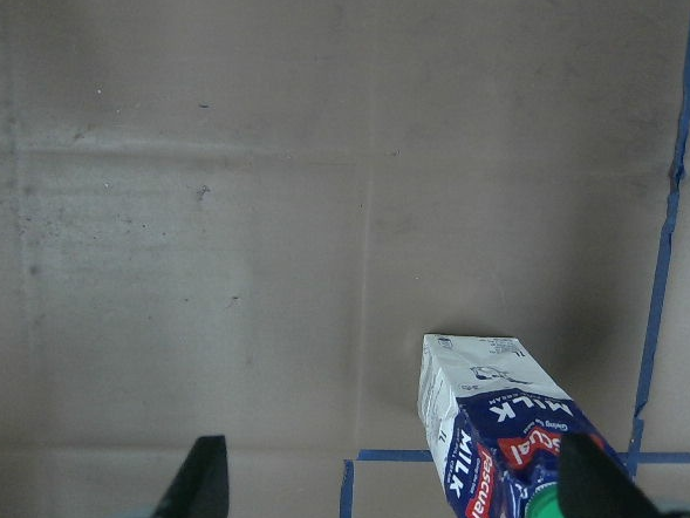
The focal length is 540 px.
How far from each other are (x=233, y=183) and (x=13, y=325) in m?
0.200

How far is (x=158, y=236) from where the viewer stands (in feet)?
1.319

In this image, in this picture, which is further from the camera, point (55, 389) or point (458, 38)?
point (55, 389)

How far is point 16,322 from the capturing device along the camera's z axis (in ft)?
1.355

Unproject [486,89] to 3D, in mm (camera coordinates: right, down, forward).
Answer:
(102, -122, 387)

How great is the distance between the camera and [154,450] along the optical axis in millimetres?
437

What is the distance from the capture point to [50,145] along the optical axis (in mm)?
387

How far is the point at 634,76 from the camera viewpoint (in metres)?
0.388

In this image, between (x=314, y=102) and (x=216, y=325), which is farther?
(x=216, y=325)

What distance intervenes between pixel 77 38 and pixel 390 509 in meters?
0.432

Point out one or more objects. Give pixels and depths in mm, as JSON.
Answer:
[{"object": "milk", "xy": [499, 438], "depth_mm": 276}]

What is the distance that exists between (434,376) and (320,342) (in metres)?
0.096

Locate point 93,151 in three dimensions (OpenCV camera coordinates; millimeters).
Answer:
(-180, -77, 389)

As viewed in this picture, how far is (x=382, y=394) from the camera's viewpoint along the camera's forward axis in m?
0.433

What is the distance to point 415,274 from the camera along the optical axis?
1.358 feet

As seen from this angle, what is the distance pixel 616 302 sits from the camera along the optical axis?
1.388 ft

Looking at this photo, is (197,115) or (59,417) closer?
(197,115)

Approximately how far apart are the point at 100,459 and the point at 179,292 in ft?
0.509
